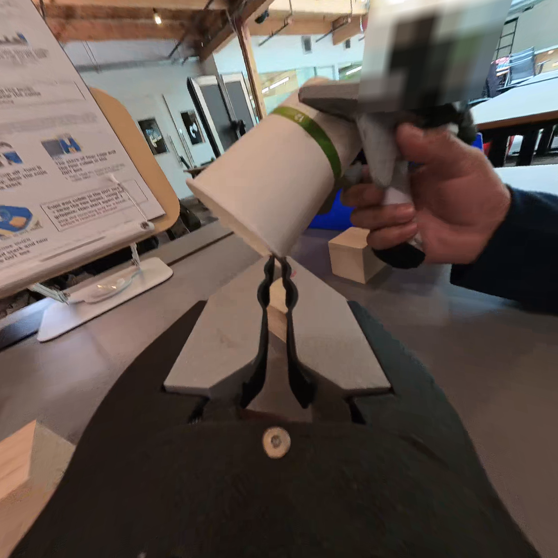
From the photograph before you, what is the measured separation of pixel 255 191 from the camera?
130 millimetres

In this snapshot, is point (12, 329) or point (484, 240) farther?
point (12, 329)

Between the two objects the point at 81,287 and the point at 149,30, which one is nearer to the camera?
the point at 81,287

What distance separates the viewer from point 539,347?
180mm

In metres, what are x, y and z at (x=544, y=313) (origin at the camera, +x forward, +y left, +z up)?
(0.202, -0.229, -0.029)

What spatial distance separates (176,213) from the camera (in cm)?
41.4

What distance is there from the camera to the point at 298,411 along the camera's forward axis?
0.602 feet

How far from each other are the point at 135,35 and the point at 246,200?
7252 millimetres

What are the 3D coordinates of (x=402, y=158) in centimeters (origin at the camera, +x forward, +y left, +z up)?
(16.8, -8.9, 8.7)

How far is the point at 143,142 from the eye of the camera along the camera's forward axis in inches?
15.48

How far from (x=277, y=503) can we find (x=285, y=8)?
24.422ft

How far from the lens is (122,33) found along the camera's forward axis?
456.6 centimetres

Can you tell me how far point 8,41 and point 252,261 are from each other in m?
0.444

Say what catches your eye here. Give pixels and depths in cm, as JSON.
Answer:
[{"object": "grey table", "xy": [452, 347], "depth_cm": 19.7}, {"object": "wooden cube", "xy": [353, 256], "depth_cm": 28.5}, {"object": "white base plate", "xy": [105, 296], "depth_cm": 43.2}, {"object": "stand", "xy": [60, 136], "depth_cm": 33.5}, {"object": "white paper cup", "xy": [271, 181], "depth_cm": 13.2}]

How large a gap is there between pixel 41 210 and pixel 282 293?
0.354 meters

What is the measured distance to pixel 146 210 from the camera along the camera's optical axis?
1.254 feet

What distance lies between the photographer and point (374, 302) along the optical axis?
0.264m

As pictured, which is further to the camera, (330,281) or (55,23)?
(55,23)
